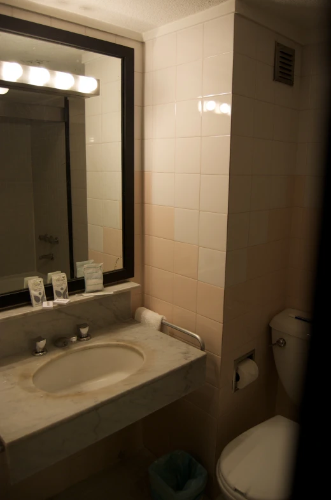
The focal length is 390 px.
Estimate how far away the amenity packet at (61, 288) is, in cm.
163.6
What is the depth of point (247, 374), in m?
1.78
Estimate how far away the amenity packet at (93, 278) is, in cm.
175.2
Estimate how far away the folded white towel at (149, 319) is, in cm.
188.3
